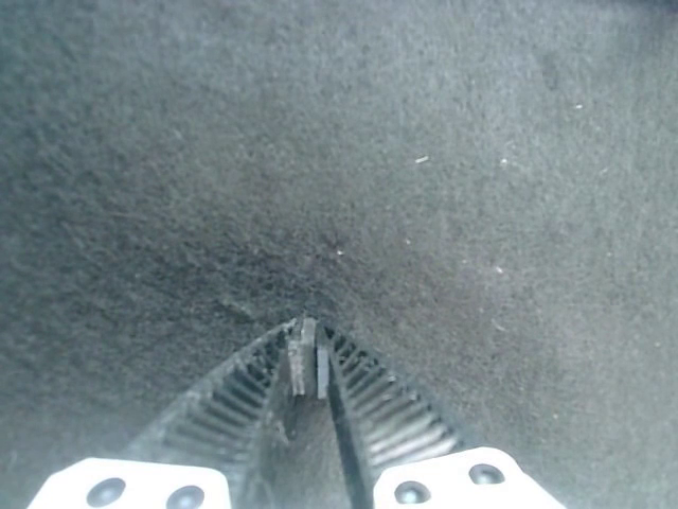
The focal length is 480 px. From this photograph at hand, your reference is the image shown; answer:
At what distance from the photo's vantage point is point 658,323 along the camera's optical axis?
0.420 feet

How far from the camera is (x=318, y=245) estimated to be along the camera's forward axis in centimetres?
13.0

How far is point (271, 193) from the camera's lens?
5.00 inches

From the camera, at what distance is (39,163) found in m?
0.119

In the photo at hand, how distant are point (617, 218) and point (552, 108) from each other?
0.033 metres

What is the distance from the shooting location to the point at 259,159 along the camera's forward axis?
0.125 meters

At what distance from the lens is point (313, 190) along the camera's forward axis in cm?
12.8

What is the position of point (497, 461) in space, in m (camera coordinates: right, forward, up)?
(0.030, 0.088, -0.039)

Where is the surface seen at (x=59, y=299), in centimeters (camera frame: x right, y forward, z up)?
(-7.0, 12.4, -1.3)

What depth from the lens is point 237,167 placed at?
12.5cm

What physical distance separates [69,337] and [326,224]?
0.240 ft

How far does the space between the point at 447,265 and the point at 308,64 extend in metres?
0.064

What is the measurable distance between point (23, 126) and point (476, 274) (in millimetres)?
122

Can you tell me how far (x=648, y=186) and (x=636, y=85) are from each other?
1.30 inches

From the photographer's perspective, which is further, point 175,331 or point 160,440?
point 175,331

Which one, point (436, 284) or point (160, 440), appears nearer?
point (160, 440)

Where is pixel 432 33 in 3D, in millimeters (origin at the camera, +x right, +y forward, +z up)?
(23, 111, 49)

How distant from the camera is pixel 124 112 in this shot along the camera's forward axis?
12.0 cm

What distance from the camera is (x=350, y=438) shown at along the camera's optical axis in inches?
3.81

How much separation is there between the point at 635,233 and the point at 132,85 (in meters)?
0.132

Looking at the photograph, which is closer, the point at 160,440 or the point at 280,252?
the point at 160,440
